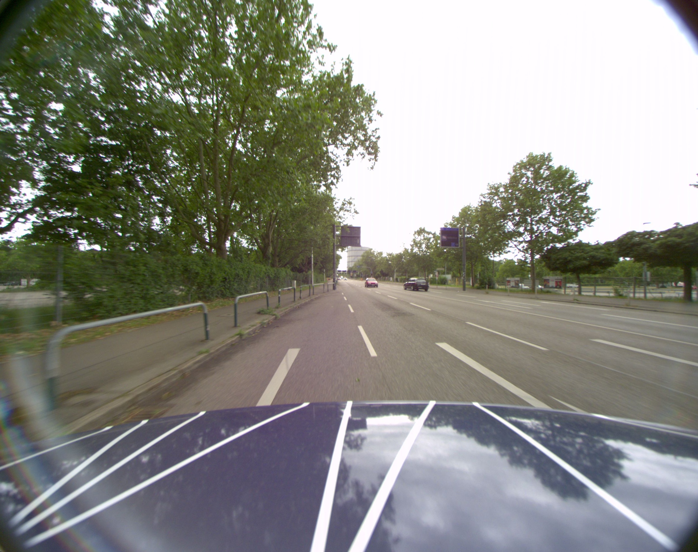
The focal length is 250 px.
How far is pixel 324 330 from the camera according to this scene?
7771 millimetres

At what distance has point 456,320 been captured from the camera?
8696 millimetres

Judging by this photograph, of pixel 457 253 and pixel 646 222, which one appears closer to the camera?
pixel 646 222

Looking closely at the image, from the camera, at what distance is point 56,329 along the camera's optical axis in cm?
604

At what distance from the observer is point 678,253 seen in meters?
13.3

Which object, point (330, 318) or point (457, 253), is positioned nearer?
point (330, 318)

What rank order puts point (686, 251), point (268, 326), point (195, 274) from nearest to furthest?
point (268, 326) → point (195, 274) → point (686, 251)

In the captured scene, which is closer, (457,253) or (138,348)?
(138,348)

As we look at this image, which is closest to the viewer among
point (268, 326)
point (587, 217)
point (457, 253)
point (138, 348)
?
point (138, 348)

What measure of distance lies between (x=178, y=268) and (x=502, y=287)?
3307 cm

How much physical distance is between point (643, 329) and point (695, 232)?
12.8 meters

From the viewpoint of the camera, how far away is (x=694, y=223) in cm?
1489

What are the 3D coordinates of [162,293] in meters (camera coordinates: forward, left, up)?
(9.44, 7.24, -0.57)

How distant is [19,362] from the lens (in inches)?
176

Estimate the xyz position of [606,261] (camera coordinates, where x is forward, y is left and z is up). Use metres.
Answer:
(19.02, -19.87, 1.32)

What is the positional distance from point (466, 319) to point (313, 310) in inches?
276

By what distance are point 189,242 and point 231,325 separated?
78.6ft

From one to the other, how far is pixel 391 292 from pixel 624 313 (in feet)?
48.5

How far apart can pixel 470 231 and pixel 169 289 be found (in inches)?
1248

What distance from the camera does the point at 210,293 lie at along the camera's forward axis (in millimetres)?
12327

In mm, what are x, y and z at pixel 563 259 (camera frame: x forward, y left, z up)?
(20676, -17983, 1636)

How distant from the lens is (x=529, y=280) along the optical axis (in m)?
26.4

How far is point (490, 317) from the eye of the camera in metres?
9.04
